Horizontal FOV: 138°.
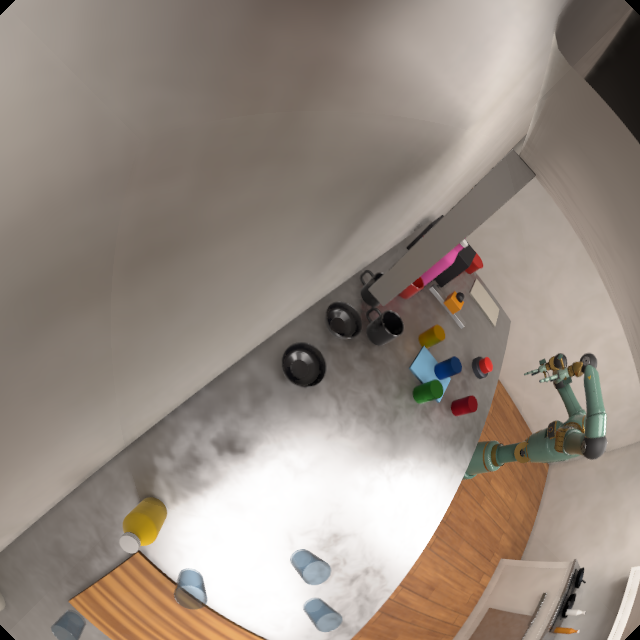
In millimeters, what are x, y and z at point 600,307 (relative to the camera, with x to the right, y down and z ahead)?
(2598, -116, 1477)

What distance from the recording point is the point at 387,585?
0.498 m

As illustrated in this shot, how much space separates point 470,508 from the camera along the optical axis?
174.4 centimetres

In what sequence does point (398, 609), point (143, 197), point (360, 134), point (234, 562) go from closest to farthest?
1. point (143, 197)
2. point (360, 134)
3. point (234, 562)
4. point (398, 609)

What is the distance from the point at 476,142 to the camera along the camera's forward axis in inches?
18.90

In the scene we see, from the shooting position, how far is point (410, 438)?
76.3cm

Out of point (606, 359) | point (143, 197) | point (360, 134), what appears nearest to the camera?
point (143, 197)

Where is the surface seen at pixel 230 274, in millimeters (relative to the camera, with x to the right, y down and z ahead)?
(-85, -43, 240)

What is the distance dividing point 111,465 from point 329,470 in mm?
546

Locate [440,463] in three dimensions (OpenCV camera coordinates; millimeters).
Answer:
(417, 497, 765)

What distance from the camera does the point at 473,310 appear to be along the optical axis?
4.100 feet

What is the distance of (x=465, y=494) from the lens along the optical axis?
1792 mm

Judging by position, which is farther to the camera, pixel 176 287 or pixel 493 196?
pixel 493 196

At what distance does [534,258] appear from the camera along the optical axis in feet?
5.946

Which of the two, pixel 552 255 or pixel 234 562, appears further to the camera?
pixel 552 255

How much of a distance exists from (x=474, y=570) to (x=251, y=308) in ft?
10.193

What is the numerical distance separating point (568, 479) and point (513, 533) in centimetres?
124.9

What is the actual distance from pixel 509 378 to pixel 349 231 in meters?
3.185

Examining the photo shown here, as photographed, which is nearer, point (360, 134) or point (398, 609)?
point (360, 134)

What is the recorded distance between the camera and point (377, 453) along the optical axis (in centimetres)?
69.7

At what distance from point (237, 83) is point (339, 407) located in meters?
0.731

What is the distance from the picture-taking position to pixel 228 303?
0.297 metres

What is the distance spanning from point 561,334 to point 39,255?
3137 millimetres
